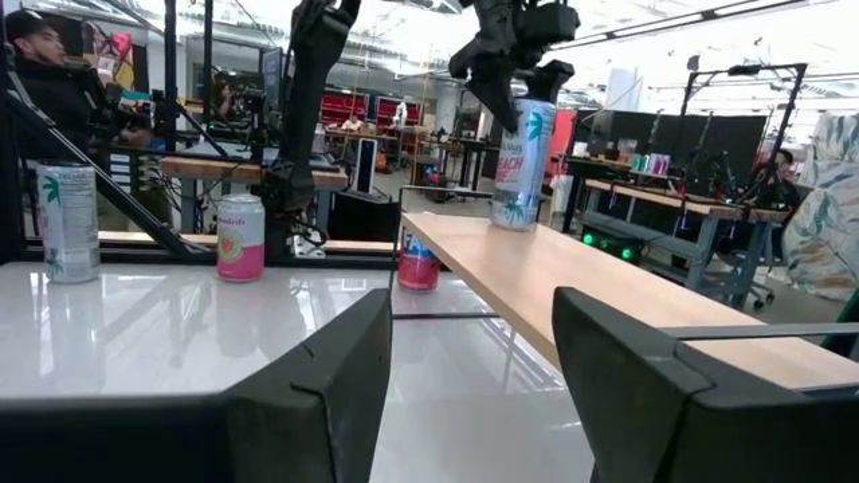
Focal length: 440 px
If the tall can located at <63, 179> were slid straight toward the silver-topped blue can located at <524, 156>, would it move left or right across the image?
right

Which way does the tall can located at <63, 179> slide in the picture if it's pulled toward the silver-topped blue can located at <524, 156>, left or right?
right

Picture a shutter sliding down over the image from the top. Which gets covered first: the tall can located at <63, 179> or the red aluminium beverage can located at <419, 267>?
the tall can

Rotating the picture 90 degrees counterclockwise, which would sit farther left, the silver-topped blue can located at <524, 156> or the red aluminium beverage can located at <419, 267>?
the silver-topped blue can

